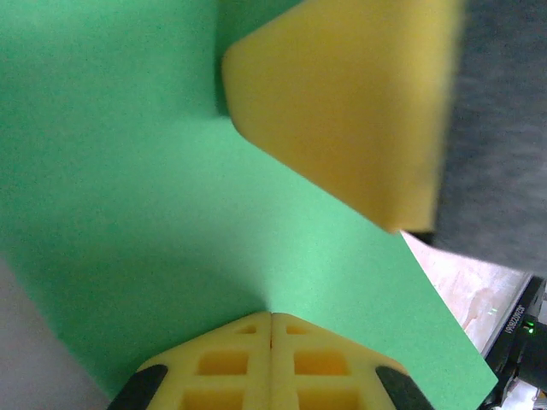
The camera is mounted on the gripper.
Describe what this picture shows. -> A close-up wrist-camera view shows yellow gripper fingers at the bottom edge, a blurred yellow and dark grey object at the upper right, and a flat green surface beneath them.
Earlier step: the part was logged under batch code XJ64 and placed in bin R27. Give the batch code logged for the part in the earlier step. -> XJ64
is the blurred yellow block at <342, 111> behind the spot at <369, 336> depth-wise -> No
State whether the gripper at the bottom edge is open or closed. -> It is closed, with its two fingers pressed together.
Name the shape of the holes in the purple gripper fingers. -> The fingers are yellow; their holes are roughly rectangular.
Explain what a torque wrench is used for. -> It is used to tighten a bolt or nut to a specific torque.
